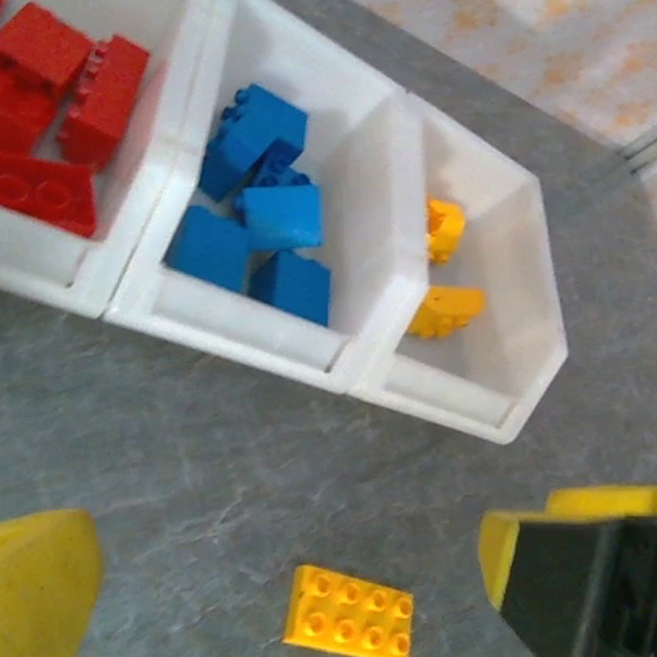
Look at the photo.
### how far do I still have to push forward to be even with the yellow toy brick
Reply in plain English.
12.9 cm from the fingertips.

### Find the left/right offset of the bins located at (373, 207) relative to the tips of the gripper. Reply in plain English.
It's 1.8 cm to the left.

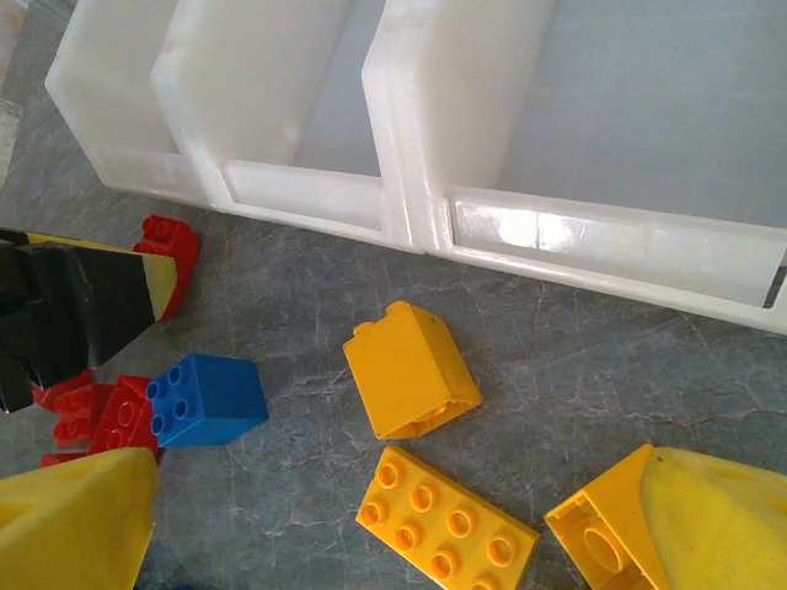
### how far do I still have to push forward to be even with the squarer orange brick located at (412, 370)
Reply in plain English.
6.9 cm from the fingertips.

### Find the left/right offset of the squarer orange brick located at (412, 370) relative to the tips of the gripper. Reply in plain English.
It's 0.4 cm to the right.

